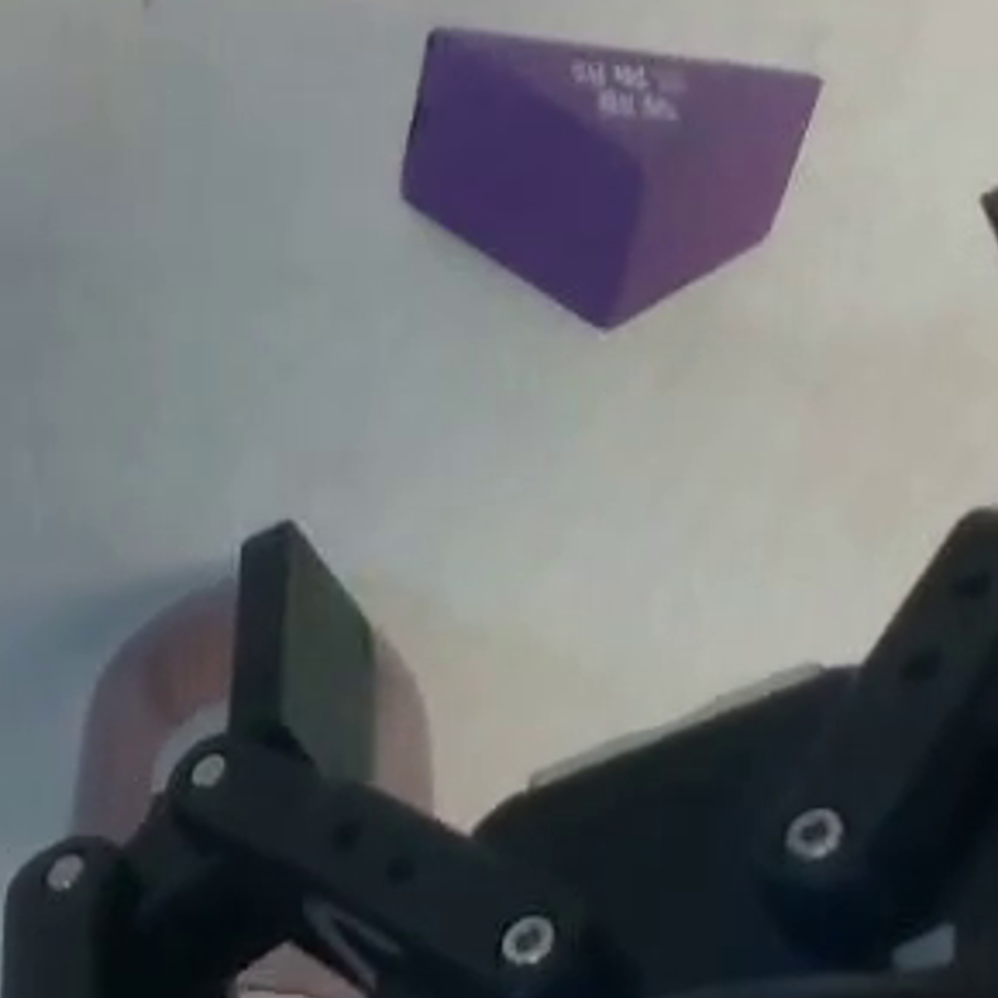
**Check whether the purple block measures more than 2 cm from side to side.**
Yes

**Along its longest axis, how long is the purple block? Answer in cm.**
Around 5.6 cm, longest side.

